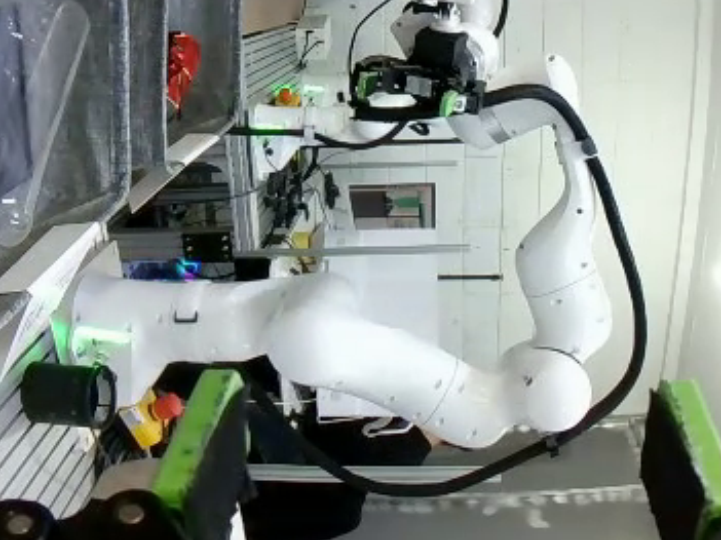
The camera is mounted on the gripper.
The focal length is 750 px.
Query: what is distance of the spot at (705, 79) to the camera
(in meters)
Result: 3.597 m
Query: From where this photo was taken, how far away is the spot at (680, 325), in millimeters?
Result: 4143 mm
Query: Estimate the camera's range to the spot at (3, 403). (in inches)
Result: 32.4 in
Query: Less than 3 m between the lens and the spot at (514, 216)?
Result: Nope
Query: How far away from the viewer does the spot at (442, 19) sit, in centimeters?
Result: 85.9 cm
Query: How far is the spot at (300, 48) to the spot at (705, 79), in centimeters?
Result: 226.3 cm
